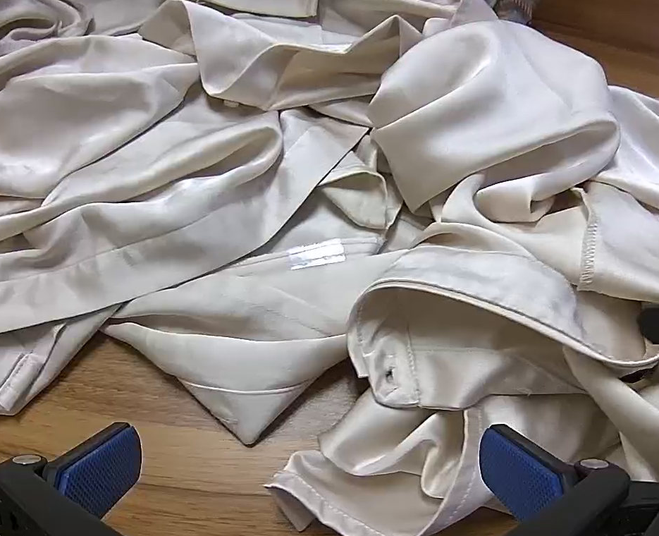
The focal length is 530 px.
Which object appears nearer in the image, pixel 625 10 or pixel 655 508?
pixel 655 508

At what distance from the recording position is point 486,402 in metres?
0.237

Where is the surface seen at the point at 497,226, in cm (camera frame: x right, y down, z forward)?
(8.9, -2.3, 26.9)

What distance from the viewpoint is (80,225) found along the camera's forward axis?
276mm

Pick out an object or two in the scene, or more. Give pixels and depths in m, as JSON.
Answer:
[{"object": "hem", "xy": [383, 508], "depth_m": 0.238}, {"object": "wooden table", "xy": [183, 464], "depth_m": 0.255}]

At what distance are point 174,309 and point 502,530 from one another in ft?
0.694

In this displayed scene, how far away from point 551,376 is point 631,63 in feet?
1.195

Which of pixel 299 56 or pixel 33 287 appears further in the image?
pixel 299 56

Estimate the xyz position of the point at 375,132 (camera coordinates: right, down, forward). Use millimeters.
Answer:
(28, -81, 308)

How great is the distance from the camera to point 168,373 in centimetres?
26.5

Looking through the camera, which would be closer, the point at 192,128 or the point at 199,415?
the point at 199,415

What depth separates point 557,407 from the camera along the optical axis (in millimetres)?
244

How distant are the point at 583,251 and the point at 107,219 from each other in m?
0.255

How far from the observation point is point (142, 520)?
24.1 centimetres

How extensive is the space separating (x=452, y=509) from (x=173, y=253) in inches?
7.70

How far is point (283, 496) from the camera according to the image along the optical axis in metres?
0.243

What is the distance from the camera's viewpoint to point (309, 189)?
1.025ft

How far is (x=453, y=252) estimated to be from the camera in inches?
9.60
